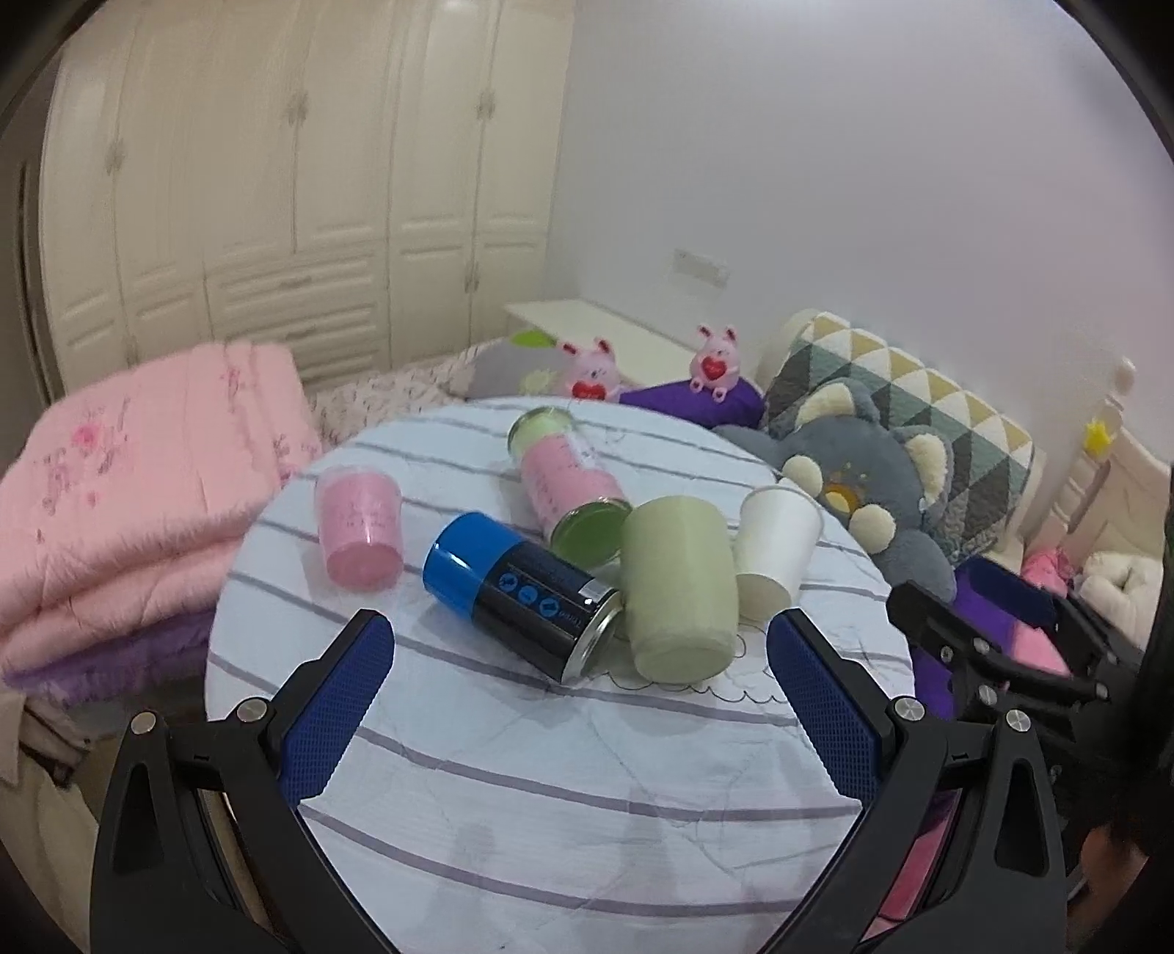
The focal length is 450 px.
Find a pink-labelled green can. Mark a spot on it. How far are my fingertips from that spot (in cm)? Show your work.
Where the fingertips would meet: pixel (576, 601), depth ≈ 13.1 cm
Pink-labelled green can: pixel (580, 505), depth ≈ 30.2 cm
Forward = object depth − fingertip depth = 30.2 − 13.1 = 17.1 cm
Right of the fingertips ≈ 0.2 cm
Down from the fingertips ≈ -2.0 cm
Straight-line distance = √(forward² + right² + down²) = √(17.1² + 0.2² + (-2.0)²) = 17.2 cm
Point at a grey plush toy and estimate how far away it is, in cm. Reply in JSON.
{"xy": [882, 481], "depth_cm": 72.0}
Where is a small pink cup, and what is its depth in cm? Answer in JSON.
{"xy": [356, 501], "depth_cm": 27.8}
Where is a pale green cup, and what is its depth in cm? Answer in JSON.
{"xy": [674, 555], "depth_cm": 26.7}
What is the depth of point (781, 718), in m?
0.240
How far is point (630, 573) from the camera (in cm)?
27.5
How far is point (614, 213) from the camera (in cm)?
159.3
